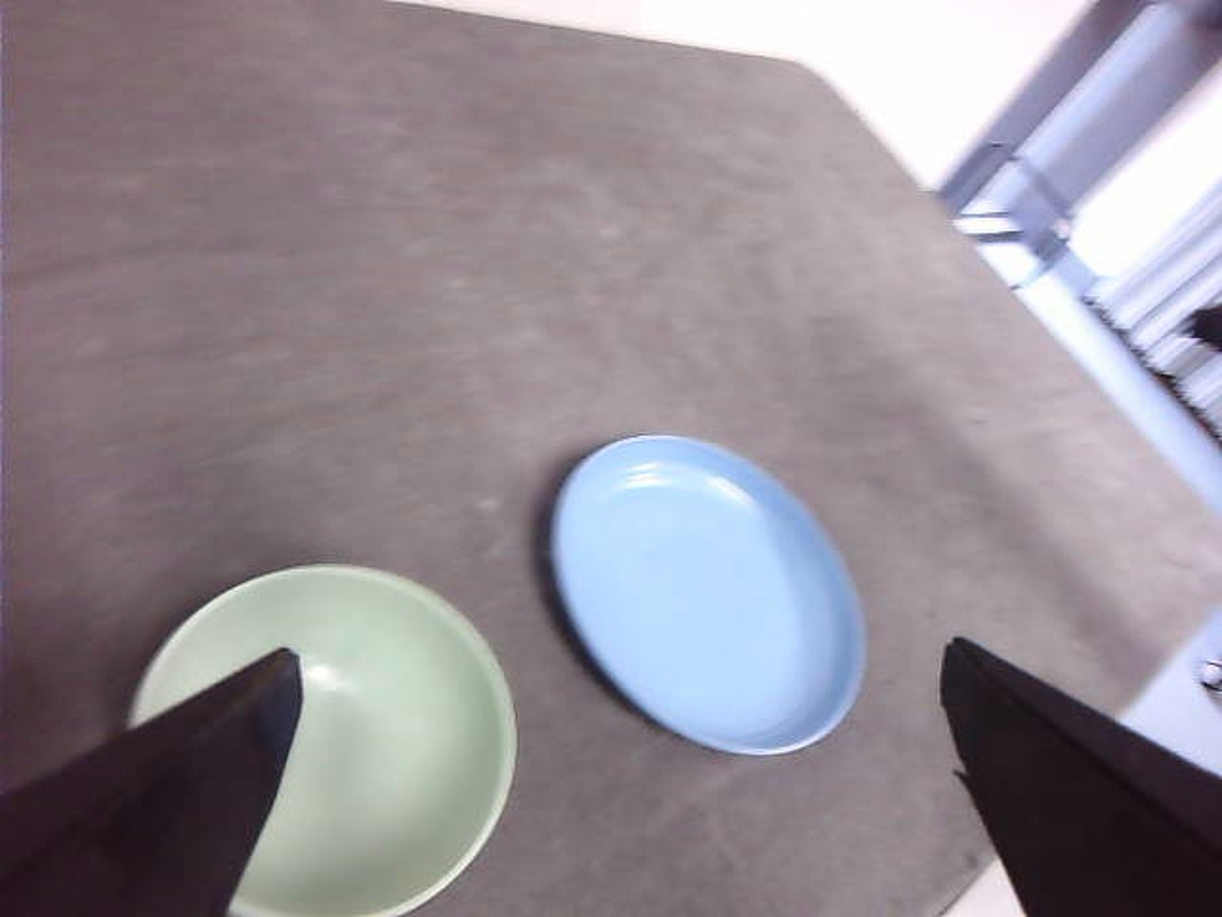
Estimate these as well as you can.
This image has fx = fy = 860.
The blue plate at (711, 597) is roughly 20 cm across.
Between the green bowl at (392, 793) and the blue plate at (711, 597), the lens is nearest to the green bowl.
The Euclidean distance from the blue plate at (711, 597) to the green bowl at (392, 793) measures 21 cm.
